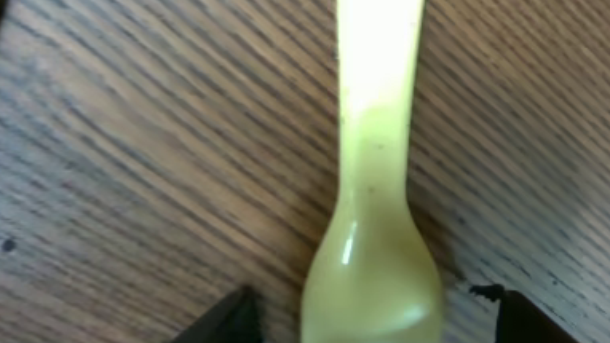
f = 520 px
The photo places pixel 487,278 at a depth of 105mm.
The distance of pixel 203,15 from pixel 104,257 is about 46mm.
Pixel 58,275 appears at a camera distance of 98mm.
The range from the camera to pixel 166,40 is 89mm.
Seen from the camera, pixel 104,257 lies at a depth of 98mm.
